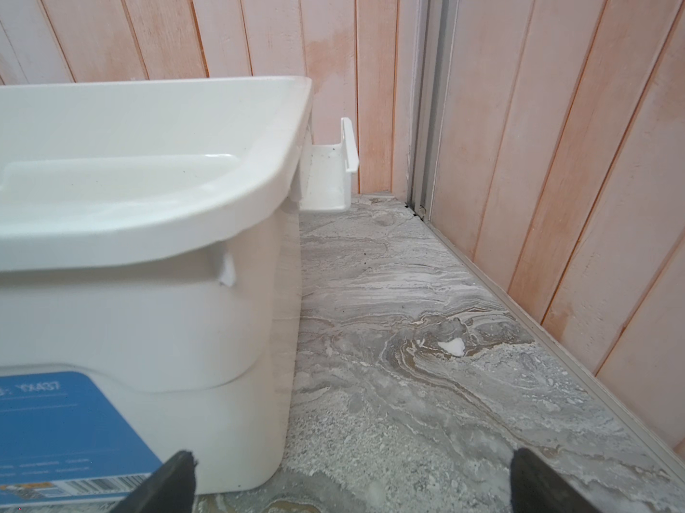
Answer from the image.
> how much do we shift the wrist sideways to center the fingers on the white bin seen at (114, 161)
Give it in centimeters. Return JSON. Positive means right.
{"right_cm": -20}
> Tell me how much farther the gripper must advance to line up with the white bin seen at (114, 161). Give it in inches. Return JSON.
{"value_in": 9}
